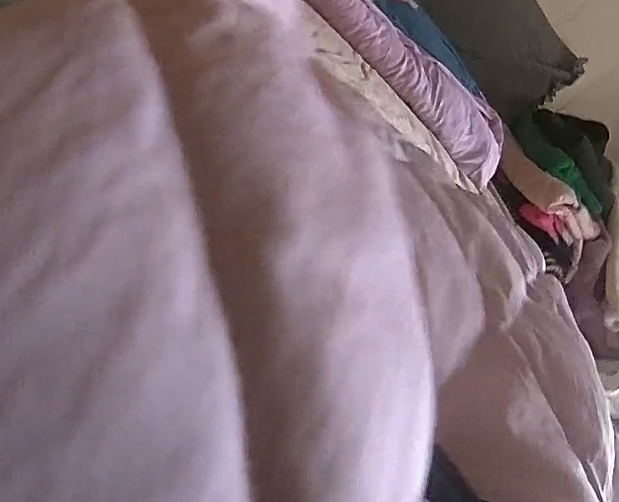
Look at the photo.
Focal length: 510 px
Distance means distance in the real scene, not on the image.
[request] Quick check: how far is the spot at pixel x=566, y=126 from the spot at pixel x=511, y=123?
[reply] about 0.8ft
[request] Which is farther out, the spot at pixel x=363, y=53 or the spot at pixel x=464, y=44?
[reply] the spot at pixel x=464, y=44
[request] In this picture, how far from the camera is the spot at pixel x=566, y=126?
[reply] about 5.5ft
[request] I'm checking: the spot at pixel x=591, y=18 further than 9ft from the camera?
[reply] nope
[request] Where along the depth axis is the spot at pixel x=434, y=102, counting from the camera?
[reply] about 3.6ft
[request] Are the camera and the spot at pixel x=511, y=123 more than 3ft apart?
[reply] yep
